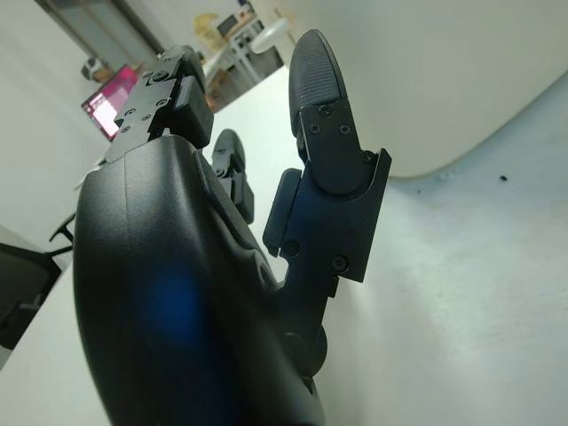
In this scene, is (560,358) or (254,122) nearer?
(560,358)

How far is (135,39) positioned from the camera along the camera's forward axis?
2802mm

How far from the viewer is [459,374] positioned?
0.103m

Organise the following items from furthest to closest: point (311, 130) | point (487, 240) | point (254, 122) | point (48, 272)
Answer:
point (48, 272)
point (254, 122)
point (487, 240)
point (311, 130)

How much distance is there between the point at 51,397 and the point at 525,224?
17.10 inches

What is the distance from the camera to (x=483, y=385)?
9.7cm

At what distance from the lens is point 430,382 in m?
0.107

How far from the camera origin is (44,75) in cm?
205.1

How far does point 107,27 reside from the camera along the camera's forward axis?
2.600m

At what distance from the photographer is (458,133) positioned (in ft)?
0.502

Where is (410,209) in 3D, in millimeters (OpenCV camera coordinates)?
(83, 2, 164)

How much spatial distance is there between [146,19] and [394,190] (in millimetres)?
3627

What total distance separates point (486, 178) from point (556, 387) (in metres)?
0.102

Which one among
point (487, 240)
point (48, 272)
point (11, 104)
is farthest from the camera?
point (11, 104)

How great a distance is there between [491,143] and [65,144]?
105.14 inches

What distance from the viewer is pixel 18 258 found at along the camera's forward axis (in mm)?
1227

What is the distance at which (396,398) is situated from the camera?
11.0 centimetres

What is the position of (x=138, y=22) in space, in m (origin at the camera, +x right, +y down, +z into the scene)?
(-1.501, -1.996, 2.841)

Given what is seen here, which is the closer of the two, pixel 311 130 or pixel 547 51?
pixel 311 130

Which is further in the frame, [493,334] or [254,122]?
[254,122]

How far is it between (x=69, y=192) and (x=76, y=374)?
225.2 cm

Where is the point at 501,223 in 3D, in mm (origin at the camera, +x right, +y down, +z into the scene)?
(111, 8, 129)

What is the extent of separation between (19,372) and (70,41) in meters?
2.896
